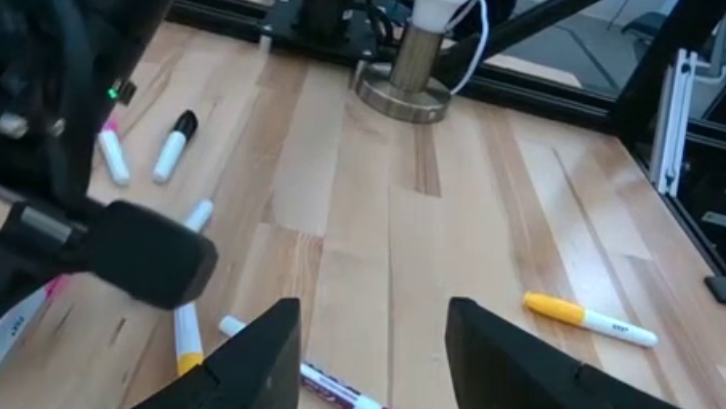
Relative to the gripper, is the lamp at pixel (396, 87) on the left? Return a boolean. false
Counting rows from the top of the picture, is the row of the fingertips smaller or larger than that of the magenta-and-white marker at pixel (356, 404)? smaller
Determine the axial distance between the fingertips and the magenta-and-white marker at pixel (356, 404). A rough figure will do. 10 centimeters
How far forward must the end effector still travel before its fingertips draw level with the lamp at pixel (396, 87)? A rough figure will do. 44 centimeters
